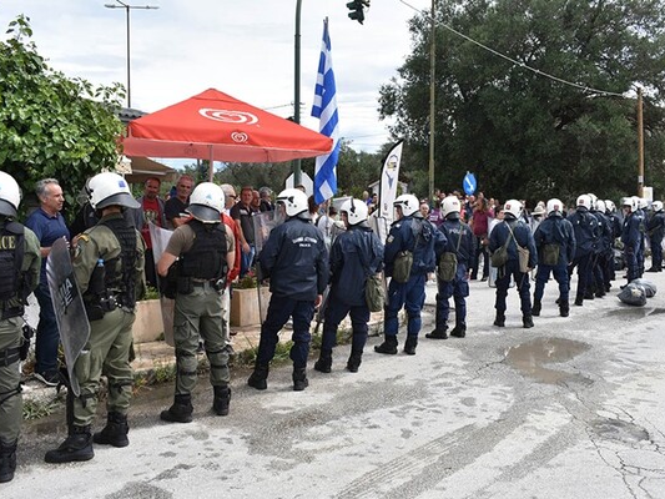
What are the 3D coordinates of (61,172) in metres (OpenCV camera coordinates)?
(-2.52, -0.71, 6.31)

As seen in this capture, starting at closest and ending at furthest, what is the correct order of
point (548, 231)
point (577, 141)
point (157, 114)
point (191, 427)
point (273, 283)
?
point (191, 427), point (273, 283), point (157, 114), point (548, 231), point (577, 141)

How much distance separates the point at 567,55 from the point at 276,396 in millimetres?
26258

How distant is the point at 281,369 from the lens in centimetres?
724

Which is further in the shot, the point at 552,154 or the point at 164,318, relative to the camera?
the point at 552,154

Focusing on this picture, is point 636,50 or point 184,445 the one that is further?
point 636,50

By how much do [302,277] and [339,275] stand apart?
0.79 meters

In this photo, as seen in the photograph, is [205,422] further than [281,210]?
No

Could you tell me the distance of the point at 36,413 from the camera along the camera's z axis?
5.66m

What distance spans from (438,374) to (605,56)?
26.9 m

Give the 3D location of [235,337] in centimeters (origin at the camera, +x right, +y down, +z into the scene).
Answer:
(-116, 105, 808)

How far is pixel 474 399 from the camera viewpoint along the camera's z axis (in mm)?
6221

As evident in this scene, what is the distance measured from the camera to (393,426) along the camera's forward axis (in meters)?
5.47

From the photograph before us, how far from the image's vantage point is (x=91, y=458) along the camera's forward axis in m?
4.72

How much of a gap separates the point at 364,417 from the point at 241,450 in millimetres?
1223

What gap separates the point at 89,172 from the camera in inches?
257

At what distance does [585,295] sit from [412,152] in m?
21.6

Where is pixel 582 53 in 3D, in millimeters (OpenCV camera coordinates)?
(11110, -8749, 29671)

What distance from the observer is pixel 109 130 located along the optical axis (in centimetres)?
666

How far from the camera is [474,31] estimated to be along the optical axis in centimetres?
2916

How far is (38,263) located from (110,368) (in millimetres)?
927

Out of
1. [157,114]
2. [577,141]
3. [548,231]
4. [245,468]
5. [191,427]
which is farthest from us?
[577,141]

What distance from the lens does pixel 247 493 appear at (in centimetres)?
419
